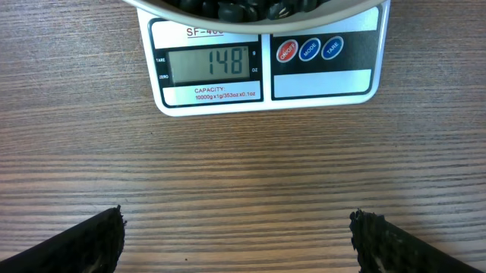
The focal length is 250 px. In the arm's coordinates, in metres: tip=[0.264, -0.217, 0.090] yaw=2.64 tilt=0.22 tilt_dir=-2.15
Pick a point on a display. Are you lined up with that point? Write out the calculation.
Display: pixel (211, 64)
Spot straight below the gripper: (240, 149)
Gap right in the picture ≈ -0.019 m
Gap up in the picture ≈ 0.064 m
Picture right, in the arm's axes = (cos(yaw), sin(yaw)) = (cos(2.64), sin(2.64)) = (-0.877, 0.481)
Picture up, in the arm's axes = (-sin(yaw), cos(yaw)) = (-0.481, -0.877)
Move = gap right × picture right + gap up × picture up = -0.019 × (-0.877, 0.481) + 0.064 × (-0.481, -0.877) = (-0.014, -0.065) m
New position = tip + move = (0.264, -0.217) + (-0.014, -0.065) = (0.250, -0.282) m
Distance to move = √((-0.014)² + (-0.065)²) = 0.066 m
Lined up (within 0.02 m)? 0.066 ≥ 0.02, so no
